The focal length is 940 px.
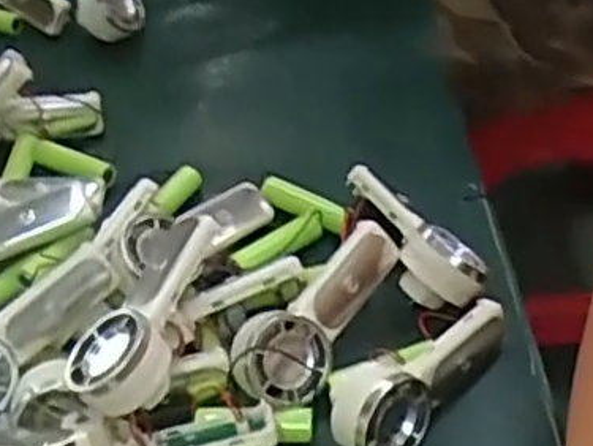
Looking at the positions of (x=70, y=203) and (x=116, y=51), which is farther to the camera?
(x=116, y=51)

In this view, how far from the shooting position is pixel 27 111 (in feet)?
1.710

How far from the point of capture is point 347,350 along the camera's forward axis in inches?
16.58

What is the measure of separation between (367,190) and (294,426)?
0.124 metres

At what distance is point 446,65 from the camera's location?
0.805 metres

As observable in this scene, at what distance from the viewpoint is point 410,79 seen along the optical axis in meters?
0.584

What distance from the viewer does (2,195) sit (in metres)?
0.462

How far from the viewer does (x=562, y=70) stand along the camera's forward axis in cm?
82.8

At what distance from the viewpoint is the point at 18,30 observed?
589mm

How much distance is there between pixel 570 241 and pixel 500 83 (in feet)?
1.783

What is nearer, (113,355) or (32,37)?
(113,355)

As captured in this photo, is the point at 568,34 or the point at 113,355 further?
the point at 568,34

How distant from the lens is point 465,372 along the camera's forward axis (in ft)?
1.306

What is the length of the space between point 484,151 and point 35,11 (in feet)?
1.560

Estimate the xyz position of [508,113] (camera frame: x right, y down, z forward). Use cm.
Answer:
(19.2, -10.0, 86.0)

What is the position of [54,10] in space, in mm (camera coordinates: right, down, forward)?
(-154, -135, 583)

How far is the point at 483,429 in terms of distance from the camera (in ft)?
1.316

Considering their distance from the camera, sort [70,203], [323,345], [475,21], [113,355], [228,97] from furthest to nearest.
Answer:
[475,21] → [228,97] → [70,203] → [323,345] → [113,355]

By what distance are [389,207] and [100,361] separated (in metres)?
0.159

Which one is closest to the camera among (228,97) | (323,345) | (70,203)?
(323,345)

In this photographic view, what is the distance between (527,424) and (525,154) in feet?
1.804

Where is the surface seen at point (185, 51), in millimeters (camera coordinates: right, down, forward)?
(-69, -108, 580)

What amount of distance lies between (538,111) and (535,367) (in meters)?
0.492
